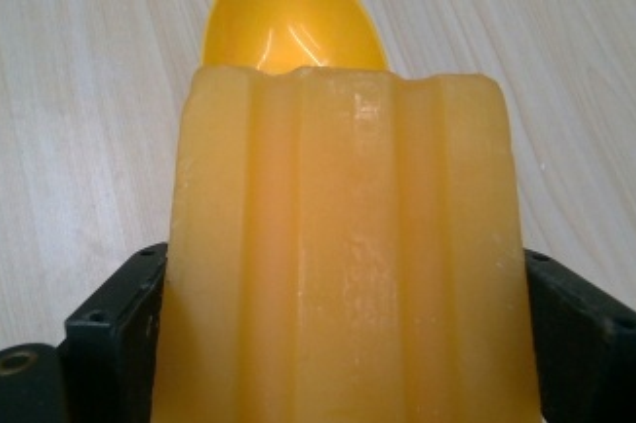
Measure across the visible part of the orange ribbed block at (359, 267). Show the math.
Actual size ≈ 6.6 cm
Edge pixels: (168, 267), (521, 267)
Apparent size = 521 - 168 = 353 px
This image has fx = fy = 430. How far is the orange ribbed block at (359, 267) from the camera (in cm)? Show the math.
Depth = focal length × actual size / apparent size = 430 × 6.6 / 353 = 8.0 cm
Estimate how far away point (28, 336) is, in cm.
19.9
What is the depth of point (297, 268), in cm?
7.7
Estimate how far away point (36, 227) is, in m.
0.210
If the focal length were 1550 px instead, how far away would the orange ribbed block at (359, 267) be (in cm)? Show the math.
Depth = focal length × actual size / apparent size = 1550 × 6.6 / 353 = 29.0 cm
